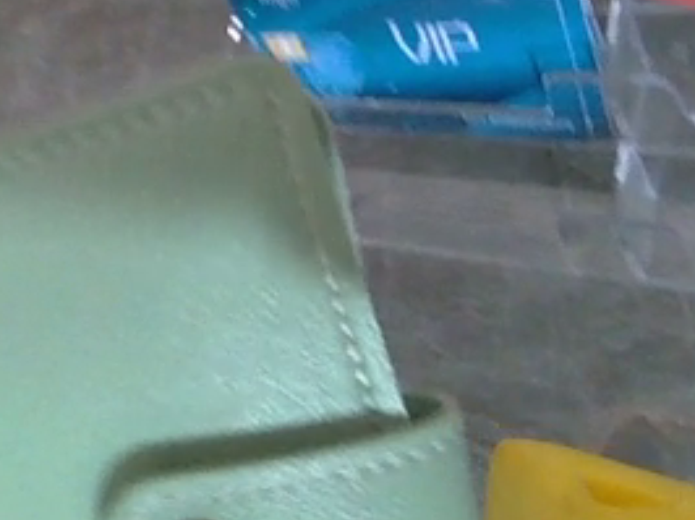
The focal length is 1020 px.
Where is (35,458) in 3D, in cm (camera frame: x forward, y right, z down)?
(11.9, -3.6, 2.3)

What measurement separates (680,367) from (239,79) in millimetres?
173

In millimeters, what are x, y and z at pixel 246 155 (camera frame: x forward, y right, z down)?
(108, -11, -11)

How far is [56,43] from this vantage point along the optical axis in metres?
0.38

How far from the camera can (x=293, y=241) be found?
11.1 cm

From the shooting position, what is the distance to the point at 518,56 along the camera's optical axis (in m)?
0.23

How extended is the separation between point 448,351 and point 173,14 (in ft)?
0.53

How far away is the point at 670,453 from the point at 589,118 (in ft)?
0.25

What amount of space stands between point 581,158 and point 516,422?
6.9 cm

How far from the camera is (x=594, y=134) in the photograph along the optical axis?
0.795 feet

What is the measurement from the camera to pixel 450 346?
10.84 inches

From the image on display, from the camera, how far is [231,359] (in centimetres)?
11.5

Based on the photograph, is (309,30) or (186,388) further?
(309,30)

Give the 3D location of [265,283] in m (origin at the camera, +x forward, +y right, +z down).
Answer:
(0.112, -0.009, 0.002)

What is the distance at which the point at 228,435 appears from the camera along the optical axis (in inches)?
4.64

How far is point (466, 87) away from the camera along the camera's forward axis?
246 millimetres

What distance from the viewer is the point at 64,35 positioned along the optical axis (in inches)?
14.88

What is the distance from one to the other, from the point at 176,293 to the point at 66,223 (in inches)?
0.56

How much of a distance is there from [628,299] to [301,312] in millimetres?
161
